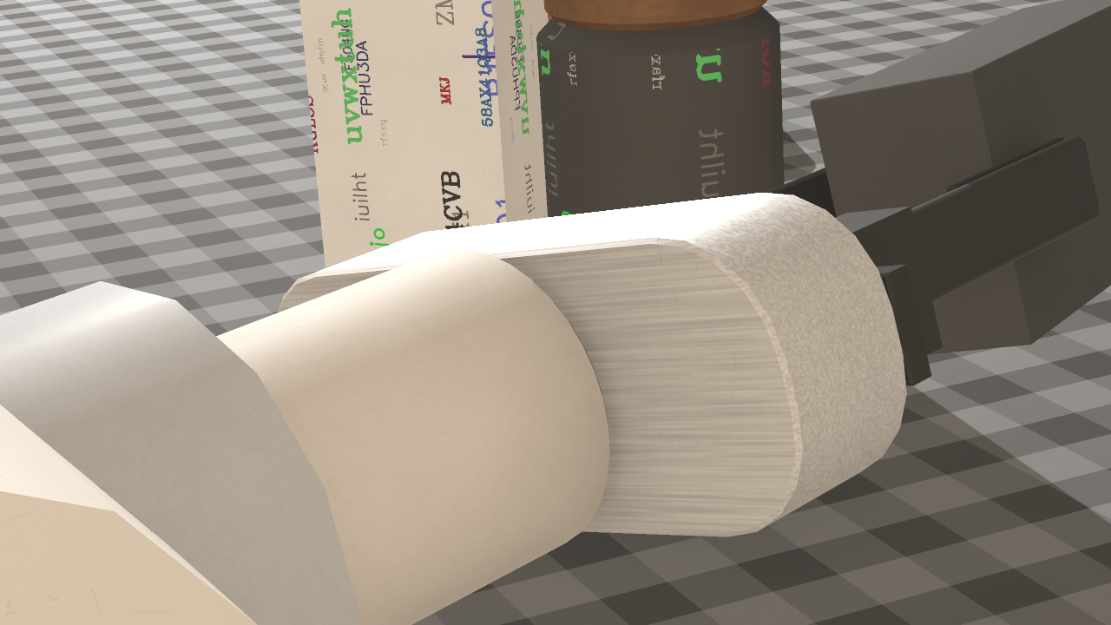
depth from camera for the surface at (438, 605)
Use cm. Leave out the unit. 35.3
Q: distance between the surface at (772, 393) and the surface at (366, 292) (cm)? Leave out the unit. 6.9
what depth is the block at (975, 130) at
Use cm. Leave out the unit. 44.0
